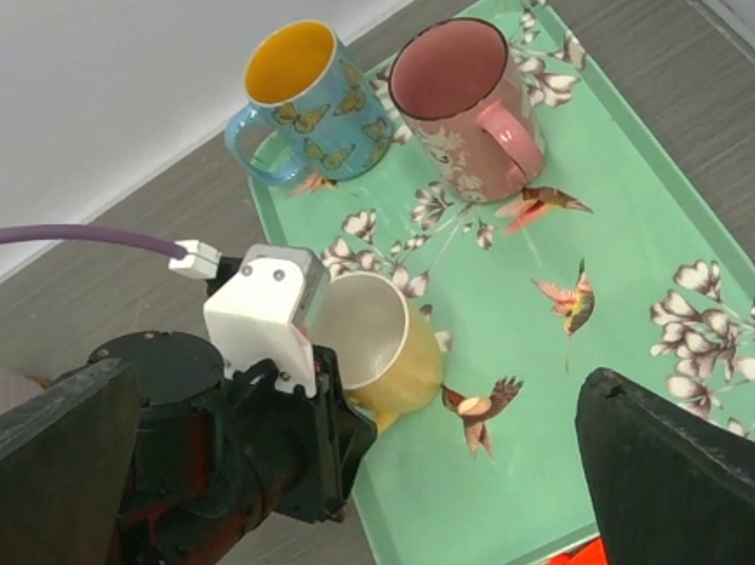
Compute the distance from the fingertips to the cup at (369, 325). (Unit: millimetres) Digits only.
Answer:
366
What side-to-side motion aligns the claw with the mug at (456, 93), in millimetres?
Answer:
67 to the right
Where is the teal tray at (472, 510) left-right relative to the gripper fingers, and how far, in millimetres?
Answer:
74 to the right
